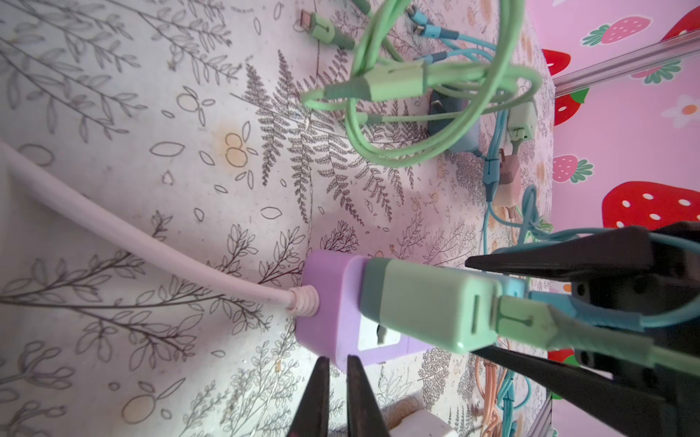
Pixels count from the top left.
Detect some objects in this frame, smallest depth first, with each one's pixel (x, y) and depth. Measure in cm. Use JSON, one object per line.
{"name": "white plastic object", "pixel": [56, 195], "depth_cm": 7.1}
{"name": "green cable", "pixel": [536, 324], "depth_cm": 8.3}
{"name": "purple power strip", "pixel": [333, 332], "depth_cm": 10.6}
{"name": "white plastic object", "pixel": [371, 336], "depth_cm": 11.8}
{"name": "green cable", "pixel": [372, 118], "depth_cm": 15.5}
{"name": "blue cable", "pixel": [430, 30], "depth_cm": 19.4}
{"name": "blue cable", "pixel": [491, 170], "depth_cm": 26.4}
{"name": "orange cable", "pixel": [493, 392], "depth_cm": 26.8}
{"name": "white plastic object", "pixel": [508, 195], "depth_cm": 28.8}
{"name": "blue cable", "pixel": [505, 400], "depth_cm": 32.7}

